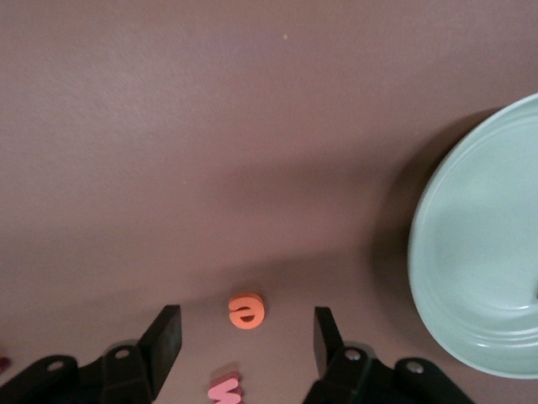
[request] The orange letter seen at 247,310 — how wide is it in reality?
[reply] About 2.4 centimeters.
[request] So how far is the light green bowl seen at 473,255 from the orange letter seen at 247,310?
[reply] About 16.6 centimeters.
